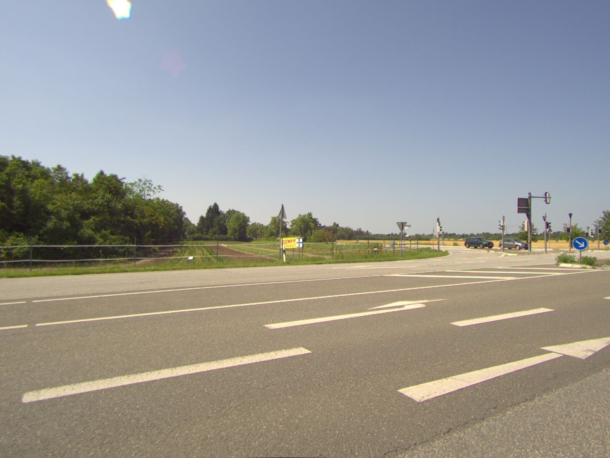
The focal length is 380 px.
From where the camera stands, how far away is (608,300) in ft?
28.8

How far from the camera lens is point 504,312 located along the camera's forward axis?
23.7 feet

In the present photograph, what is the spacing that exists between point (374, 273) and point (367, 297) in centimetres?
449

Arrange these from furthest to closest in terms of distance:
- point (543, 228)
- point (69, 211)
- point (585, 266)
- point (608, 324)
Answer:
point (543, 228)
point (69, 211)
point (585, 266)
point (608, 324)

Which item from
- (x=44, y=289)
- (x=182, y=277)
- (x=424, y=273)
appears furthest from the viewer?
(x=424, y=273)

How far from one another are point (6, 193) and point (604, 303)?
1810 inches

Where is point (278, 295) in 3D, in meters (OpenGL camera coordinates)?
(-0.59, -1.43, -8.33)

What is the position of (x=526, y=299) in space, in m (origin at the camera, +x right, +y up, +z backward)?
(4.99, -1.53, -8.70)

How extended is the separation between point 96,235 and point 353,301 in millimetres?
39157

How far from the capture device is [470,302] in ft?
26.9

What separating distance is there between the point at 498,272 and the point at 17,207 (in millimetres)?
41165

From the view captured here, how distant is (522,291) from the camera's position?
9937 millimetres

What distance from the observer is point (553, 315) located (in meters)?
7.07

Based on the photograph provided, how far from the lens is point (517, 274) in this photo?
13.4m

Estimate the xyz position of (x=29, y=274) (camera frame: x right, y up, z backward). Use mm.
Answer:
(-9544, -1523, -12609)

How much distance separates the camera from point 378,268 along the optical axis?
49.5 ft

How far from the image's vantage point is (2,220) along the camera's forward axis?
35.9 m

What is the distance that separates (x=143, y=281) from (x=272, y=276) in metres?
3.65

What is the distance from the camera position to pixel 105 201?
5062 cm

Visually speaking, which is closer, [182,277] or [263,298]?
[263,298]

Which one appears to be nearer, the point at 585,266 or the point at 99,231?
the point at 585,266

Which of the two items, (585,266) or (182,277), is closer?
(182,277)

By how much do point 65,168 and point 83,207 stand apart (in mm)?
5678
